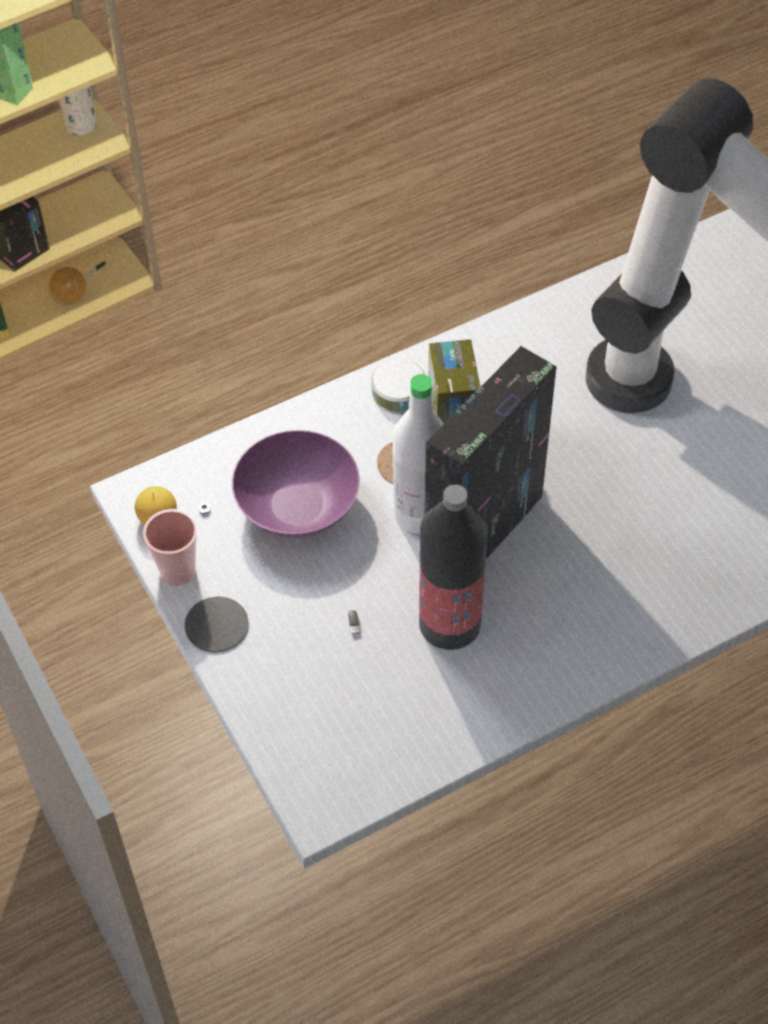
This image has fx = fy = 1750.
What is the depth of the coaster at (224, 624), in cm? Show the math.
Actual span ≈ 9.0 cm
Opposite edges: (184, 624), (248, 624)
Apparent span = 248 - 184 = 64 px
Distance from the camera = focal length · actual span / apparent span = 1750 · 9.0 / 64 = 246.1 cm
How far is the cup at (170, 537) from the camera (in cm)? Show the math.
Actual span ≈ 10.8 cm
Opposite edges: (170, 510), (170, 584)
Apparent span = 584 - 510 = 74 px
Distance from the camera = focal length · actual span / apparent span = 1750 · 10.8 / 74 = 255.4 cm
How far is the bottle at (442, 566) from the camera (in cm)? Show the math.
Actual span ≈ 8.6 cm
Opposite edges: (419, 566), (484, 568)
Apparent span = √((484 - 419)² + (568 - 566)²) = 65 px
Distance from the camera = focal length · actual span / apparent span = 1750 · 8.6 / 65 = 231.5 cm
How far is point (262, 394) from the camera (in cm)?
382.6
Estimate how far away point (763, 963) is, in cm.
307.8
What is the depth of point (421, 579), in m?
2.344
